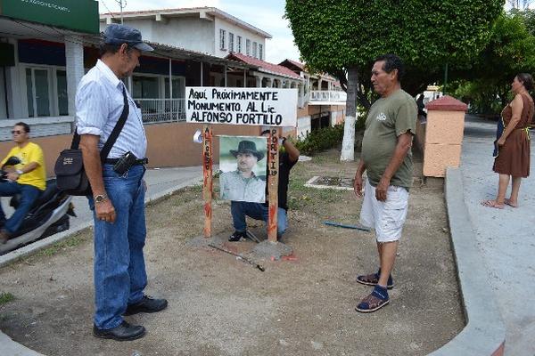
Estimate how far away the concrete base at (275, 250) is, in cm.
457.4
